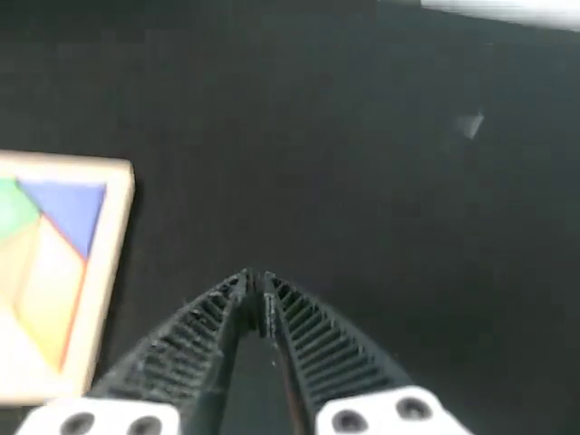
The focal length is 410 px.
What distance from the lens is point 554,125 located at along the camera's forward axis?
275mm

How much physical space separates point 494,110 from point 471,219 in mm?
90

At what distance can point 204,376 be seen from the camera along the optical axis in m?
0.09

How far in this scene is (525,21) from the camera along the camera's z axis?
12.61 inches

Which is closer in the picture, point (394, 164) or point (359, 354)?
point (359, 354)

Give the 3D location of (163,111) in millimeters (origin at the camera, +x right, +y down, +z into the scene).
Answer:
(-70, -58, 239)

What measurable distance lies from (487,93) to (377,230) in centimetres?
13.9

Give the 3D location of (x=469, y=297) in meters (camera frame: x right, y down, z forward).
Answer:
(0.095, 0.044, 0.211)

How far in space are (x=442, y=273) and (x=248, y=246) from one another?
4.02 inches

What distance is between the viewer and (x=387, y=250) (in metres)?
0.22

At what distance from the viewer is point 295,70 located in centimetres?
26.9

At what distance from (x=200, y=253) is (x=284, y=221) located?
0.05 metres

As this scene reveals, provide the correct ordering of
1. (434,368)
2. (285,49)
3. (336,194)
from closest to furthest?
(434,368), (336,194), (285,49)

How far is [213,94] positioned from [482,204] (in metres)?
0.17

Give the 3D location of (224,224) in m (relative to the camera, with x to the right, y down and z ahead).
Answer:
(-0.031, 0.007, 0.212)

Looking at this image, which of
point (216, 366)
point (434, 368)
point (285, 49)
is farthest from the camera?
point (285, 49)

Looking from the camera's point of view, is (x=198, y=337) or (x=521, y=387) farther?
(x=521, y=387)

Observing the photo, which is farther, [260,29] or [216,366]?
[260,29]

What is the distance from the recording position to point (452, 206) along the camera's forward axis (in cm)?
23.5

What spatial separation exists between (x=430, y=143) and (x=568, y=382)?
0.475ft

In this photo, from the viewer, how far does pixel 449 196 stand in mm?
238

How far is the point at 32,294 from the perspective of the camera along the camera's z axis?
18.3cm

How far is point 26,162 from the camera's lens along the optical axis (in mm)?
213
